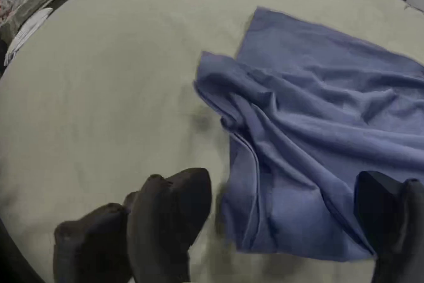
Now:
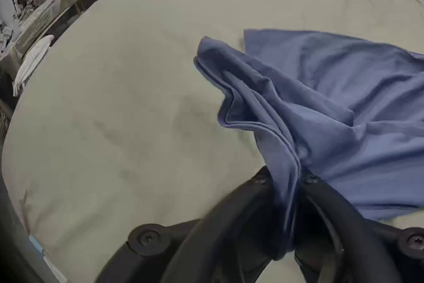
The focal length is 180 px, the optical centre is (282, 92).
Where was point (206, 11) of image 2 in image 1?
out of view
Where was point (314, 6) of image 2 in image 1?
[326, 9]
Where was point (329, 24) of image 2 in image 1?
[342, 29]
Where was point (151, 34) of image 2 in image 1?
[140, 16]
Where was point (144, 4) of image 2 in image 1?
out of view
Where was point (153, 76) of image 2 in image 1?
[131, 63]
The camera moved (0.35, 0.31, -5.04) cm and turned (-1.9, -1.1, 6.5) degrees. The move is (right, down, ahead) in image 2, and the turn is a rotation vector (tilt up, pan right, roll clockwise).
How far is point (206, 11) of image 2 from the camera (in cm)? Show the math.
Match in image 1: out of view, so can't triangulate
Estimated depth ≈ 34.6 cm
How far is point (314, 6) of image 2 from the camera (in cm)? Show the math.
Match in image 1: (326, 9)
Lens distortion: too large to triangulate
Estimated depth ≈ 40.4 cm
